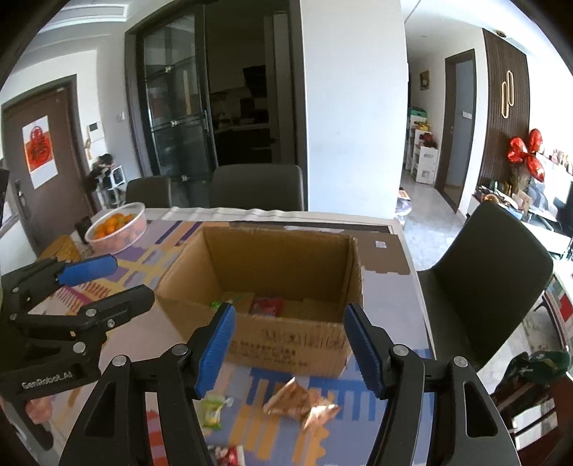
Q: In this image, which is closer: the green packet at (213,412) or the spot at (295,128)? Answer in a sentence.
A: It looks like the green packet at (213,412) is nearer.
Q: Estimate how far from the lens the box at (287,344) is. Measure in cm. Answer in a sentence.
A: It's 21.5 centimeters away.
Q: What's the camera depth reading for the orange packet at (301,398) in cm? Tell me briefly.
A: 22.4 centimeters, roughly.
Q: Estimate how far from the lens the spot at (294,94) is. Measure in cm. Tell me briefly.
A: Looks like 106.8 centimeters.
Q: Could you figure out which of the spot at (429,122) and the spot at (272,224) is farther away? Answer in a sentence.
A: The spot at (429,122) is more distant.
